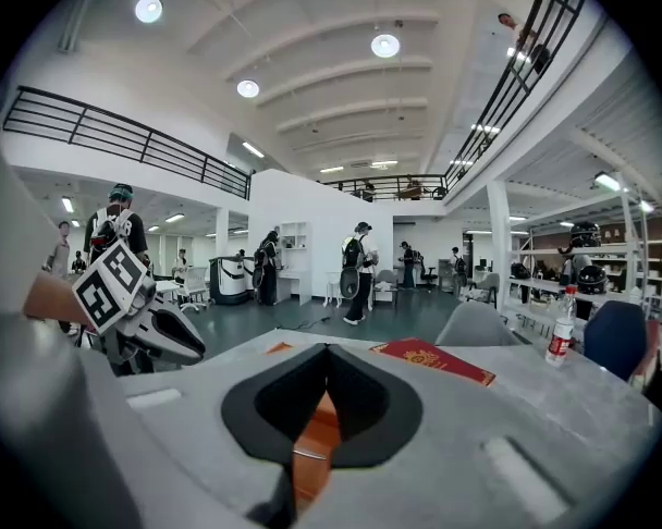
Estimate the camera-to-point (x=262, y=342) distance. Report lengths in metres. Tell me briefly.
Point (x=262, y=342) sits 0.53 metres from the camera.

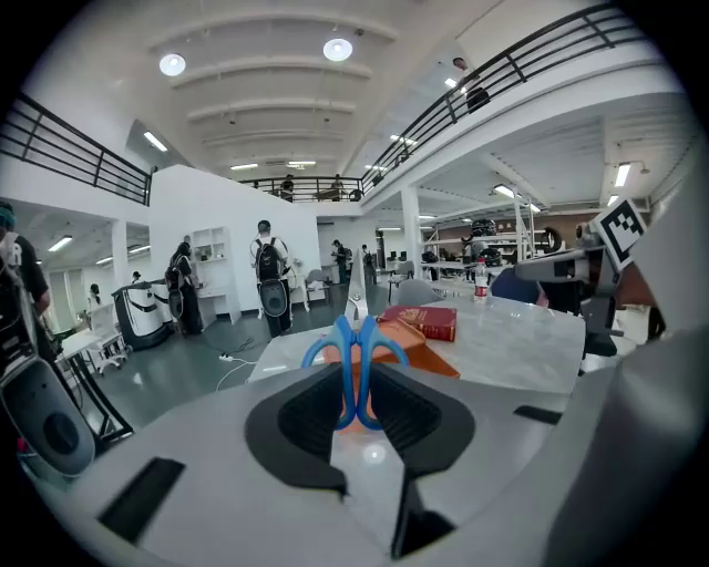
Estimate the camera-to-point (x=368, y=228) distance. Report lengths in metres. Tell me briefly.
Point (x=368, y=228) sits 6.46 metres from the camera.

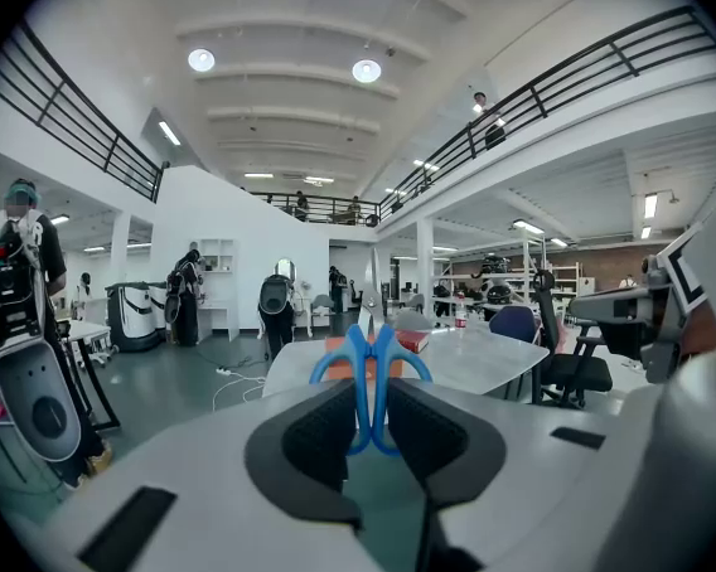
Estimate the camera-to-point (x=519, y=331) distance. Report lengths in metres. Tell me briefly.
Point (x=519, y=331) sits 1.29 metres from the camera.

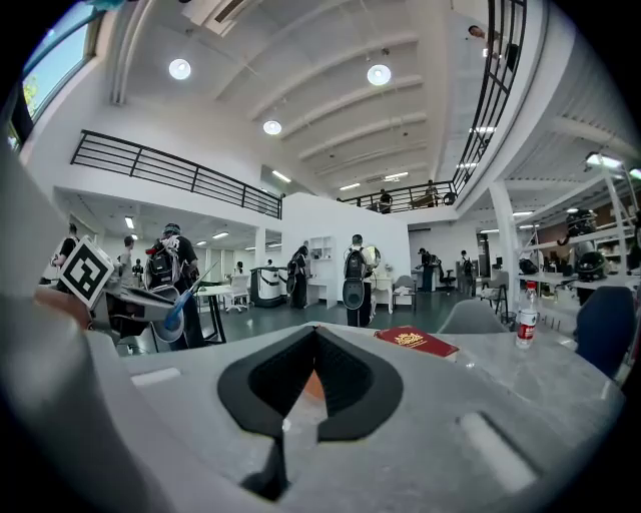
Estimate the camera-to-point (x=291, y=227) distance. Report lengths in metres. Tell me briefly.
Point (x=291, y=227) sits 4.95 metres from the camera.

